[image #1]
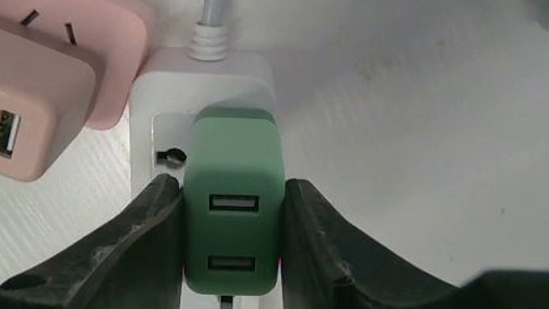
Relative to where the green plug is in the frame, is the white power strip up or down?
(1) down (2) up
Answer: 2
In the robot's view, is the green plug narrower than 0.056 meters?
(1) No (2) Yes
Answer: 2
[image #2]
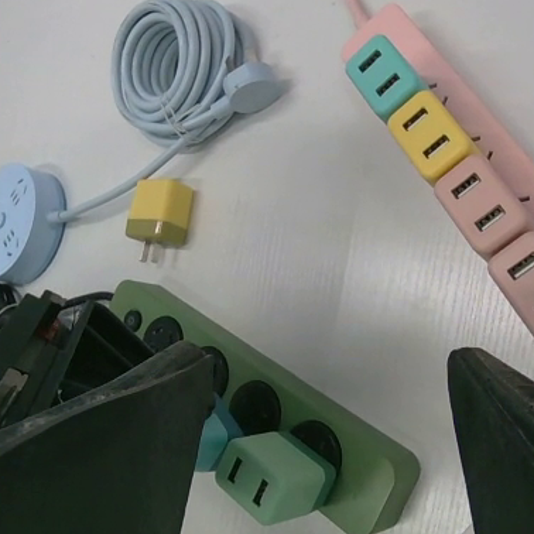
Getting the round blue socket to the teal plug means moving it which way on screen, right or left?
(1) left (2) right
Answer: 2
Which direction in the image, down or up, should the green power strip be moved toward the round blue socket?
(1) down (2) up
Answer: 2
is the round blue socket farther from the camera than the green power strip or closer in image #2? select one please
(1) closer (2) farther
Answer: 2
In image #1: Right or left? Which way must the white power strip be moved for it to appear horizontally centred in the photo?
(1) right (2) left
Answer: 1
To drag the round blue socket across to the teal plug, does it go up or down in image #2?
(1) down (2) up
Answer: 2
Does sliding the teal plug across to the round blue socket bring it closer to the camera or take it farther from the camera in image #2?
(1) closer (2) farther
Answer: 2
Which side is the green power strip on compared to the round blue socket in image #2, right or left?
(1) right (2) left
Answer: 1
